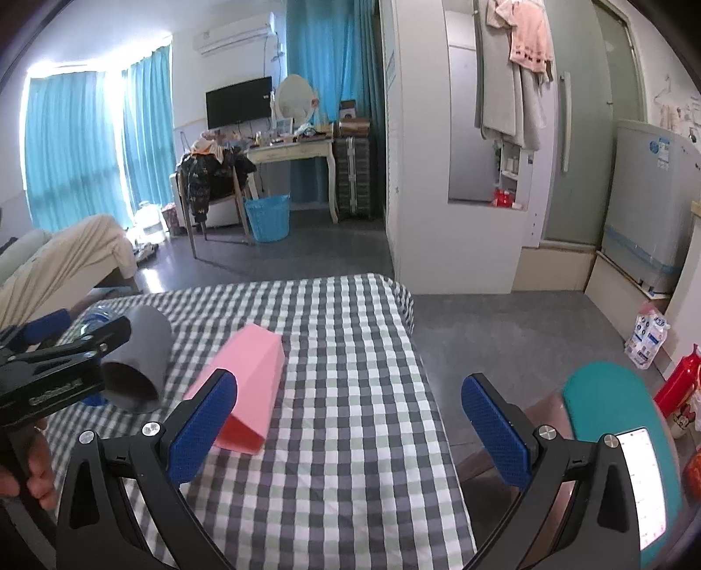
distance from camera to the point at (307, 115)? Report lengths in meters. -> It's roughly 2.002 m from the lens.
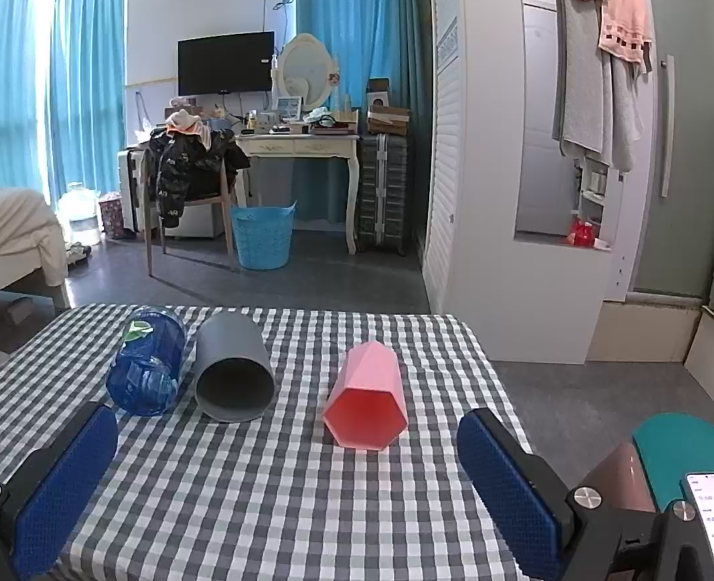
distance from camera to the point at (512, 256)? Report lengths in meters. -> It's roughly 1.243 m from the lens.
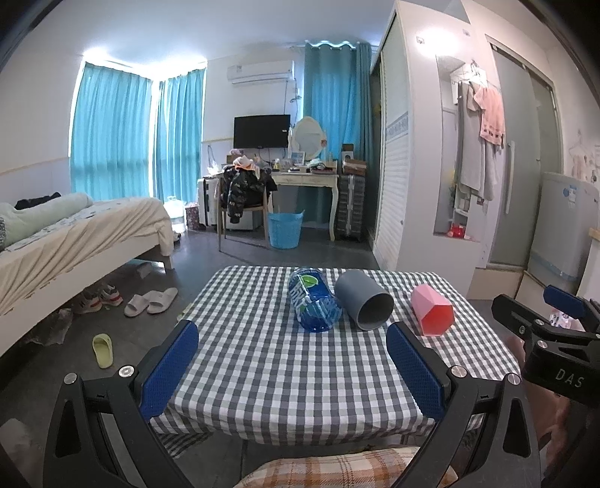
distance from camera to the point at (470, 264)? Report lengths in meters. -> It's roughly 1.173 m from the lens.
